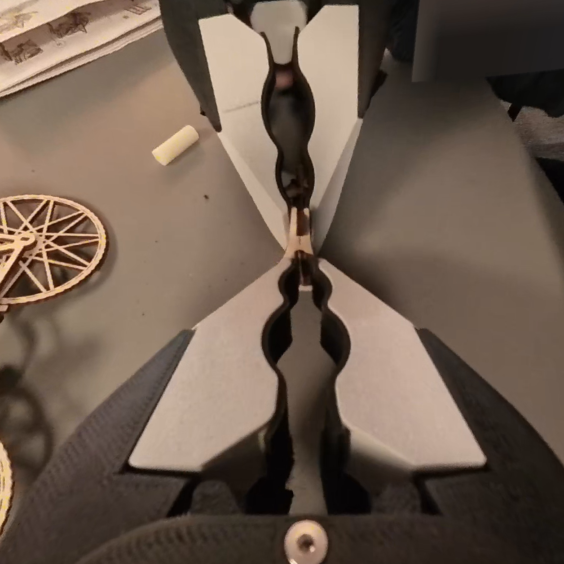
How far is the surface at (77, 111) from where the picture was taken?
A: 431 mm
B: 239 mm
B

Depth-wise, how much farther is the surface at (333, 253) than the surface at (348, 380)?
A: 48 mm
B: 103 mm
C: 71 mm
B

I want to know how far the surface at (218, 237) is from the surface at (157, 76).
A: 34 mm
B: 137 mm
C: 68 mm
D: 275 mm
B

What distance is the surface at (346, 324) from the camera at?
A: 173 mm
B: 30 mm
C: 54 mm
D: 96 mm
D

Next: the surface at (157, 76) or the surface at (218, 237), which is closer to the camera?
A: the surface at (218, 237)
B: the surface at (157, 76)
A

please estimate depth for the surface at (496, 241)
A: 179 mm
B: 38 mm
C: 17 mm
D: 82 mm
A

